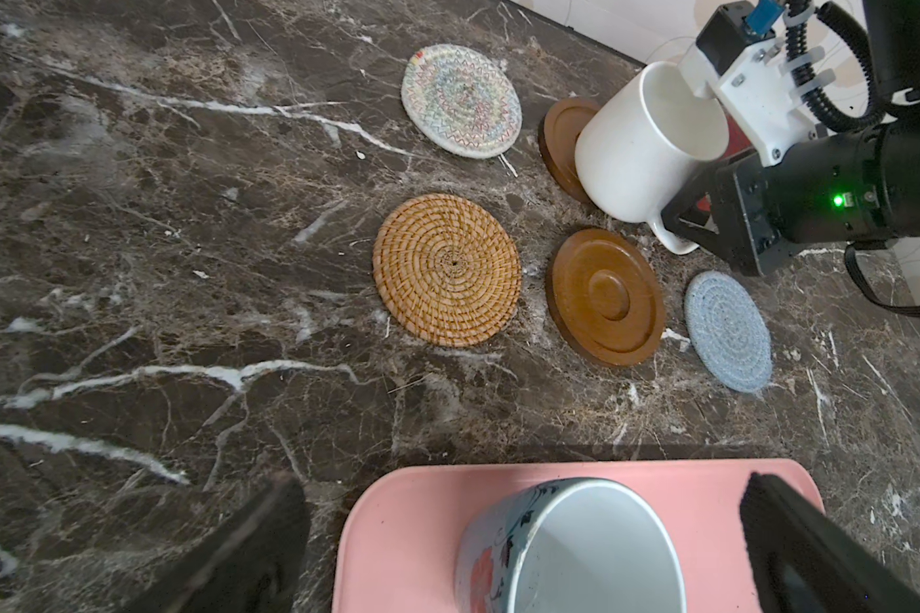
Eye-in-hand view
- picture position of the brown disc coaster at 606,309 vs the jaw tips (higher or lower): Higher.
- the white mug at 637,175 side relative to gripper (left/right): Right.
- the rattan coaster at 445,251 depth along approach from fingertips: 22cm.
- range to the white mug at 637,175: 33cm.
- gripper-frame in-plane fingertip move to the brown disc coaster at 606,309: Right by 7cm, down by 11cm.
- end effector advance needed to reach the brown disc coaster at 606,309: 24cm.
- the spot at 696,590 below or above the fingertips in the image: Below.
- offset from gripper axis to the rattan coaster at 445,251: Left by 5cm, down by 5cm.
